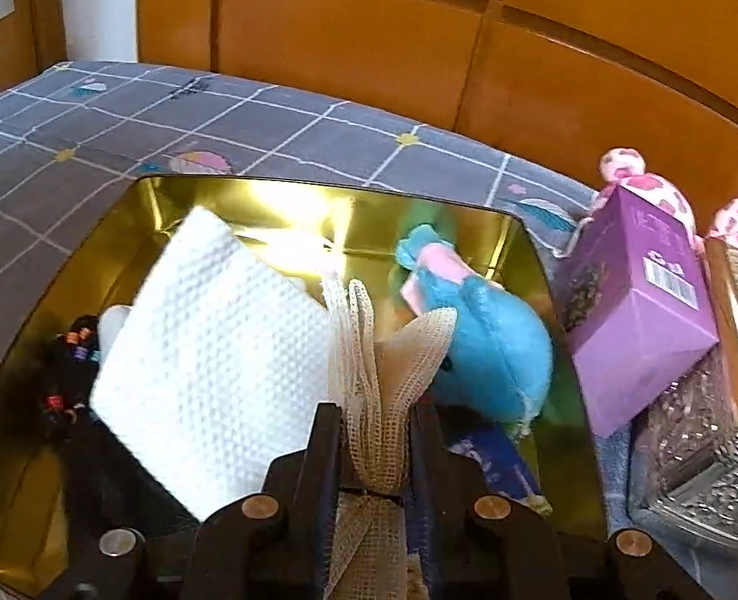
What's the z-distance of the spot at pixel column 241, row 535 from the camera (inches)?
2.6

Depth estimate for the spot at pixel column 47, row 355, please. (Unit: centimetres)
21.0

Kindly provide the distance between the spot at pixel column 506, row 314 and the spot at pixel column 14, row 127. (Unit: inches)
24.5

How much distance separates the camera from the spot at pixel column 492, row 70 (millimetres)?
481

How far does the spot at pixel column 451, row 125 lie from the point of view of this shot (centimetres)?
54.6

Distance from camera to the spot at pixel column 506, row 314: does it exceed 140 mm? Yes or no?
yes

